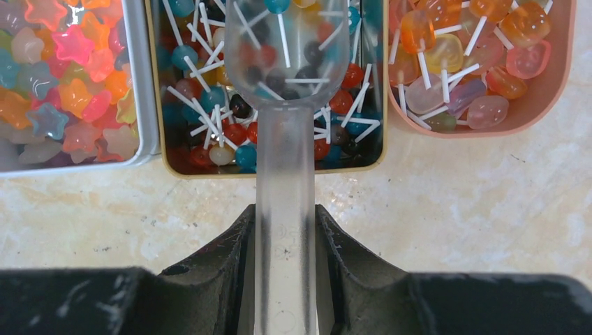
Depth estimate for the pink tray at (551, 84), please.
16.5cm
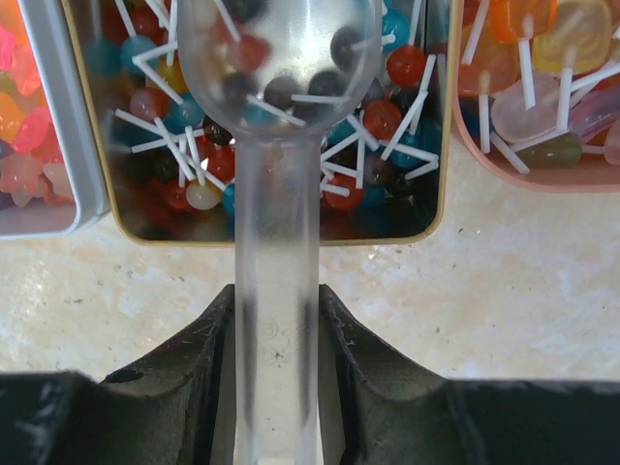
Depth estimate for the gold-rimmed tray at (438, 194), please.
13.6cm
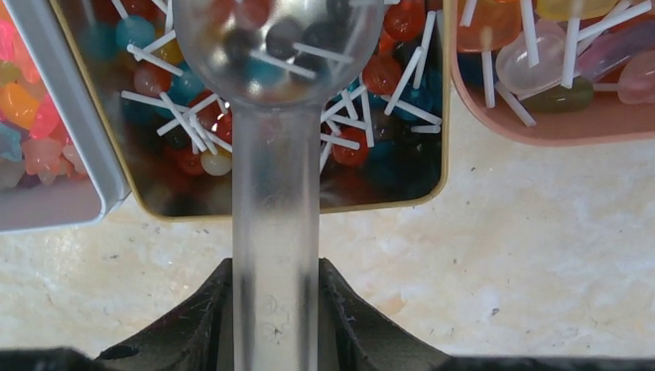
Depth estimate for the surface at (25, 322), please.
28.2cm
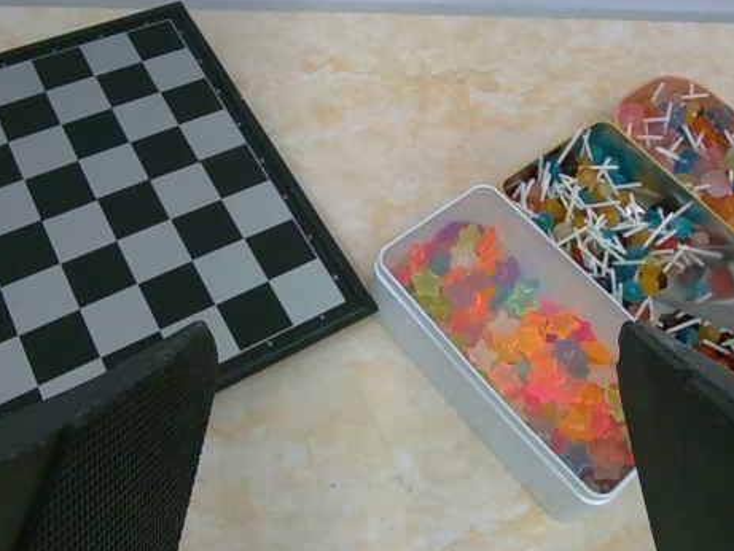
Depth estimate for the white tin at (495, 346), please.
43.4cm
